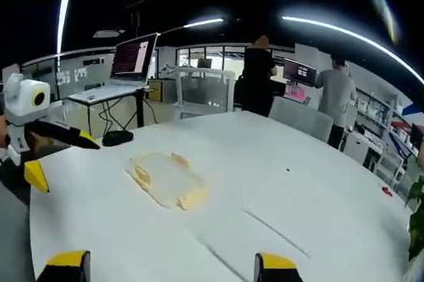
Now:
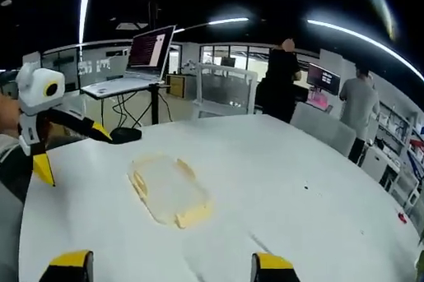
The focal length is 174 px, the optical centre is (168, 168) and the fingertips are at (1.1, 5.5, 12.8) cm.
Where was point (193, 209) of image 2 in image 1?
[193, 192]
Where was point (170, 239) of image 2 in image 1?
[175, 220]
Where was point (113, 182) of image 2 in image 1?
[112, 179]
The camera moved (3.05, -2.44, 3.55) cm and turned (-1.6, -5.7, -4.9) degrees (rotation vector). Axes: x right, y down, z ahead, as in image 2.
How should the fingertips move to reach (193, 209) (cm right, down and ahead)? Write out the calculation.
Same point in image 1: (193, 192)
Lens distortion: small
With the camera's turn undone = (193, 192) rotated by (1.6, 5.7, 4.9) degrees = (209, 190)
Parallax in y = 190 − 209 = -19 px
Pixels from centre = 190 − 168 = 22 px
Depth = (focal length × move down − pixels from centre × move ahead) ÷ parallax = (174 × (-2.44) − 22 × 3.55) ÷ (-19) = (-424.56 − 78.1) ÷ (-19) = -502.66 ÷ (-19) = 26.5 cm
Right of the camera ≈ 3.8 cm
Down from the camera ≈ 6.4 cm
From the fingertips = (right, down, depth) − fingertips = (3.8, 6.4, 26.5) − (1.1, 5.5, 12.8) = (2.7, 0.9, 13.7) cm
Is that point where the fingertips would close? no
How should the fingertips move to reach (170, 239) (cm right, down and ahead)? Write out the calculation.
Same point in image 1: (175, 220)
Lens distortion: too large to triangulate
Estimated depth ≈ 22.8 cm
Right of the camera ≈ 0.3 cm
Down from the camera ≈ 9.9 cm
From the fingertips = (right, down, depth) − fingertips = (0.3, 9.9, 22.8) − (1.1, 5.5, 12.8) = (-0.8, 4.4, 10.0) cm
Is that point where the fingertips would close? no
